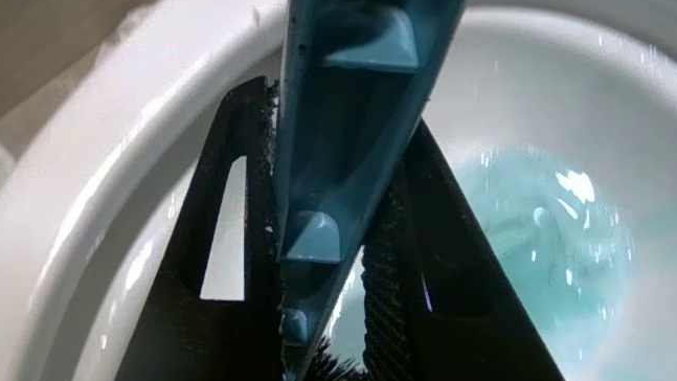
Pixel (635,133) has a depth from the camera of 34.6 cm.
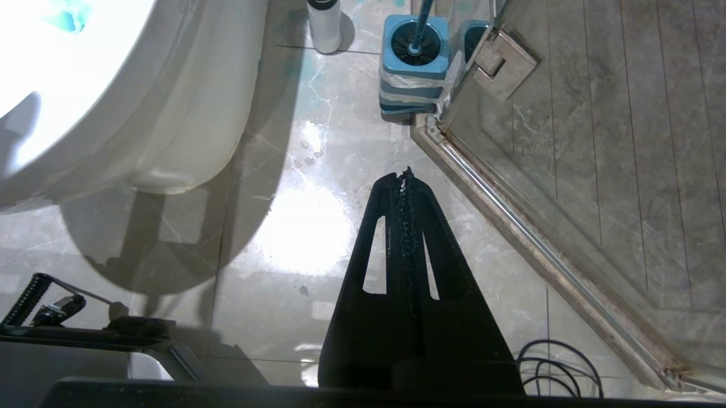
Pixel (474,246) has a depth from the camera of 66.7 cm.
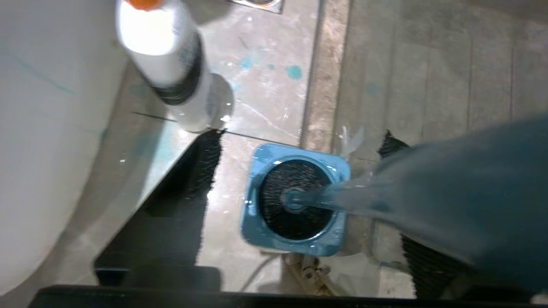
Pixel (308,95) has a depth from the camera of 46.1 cm.
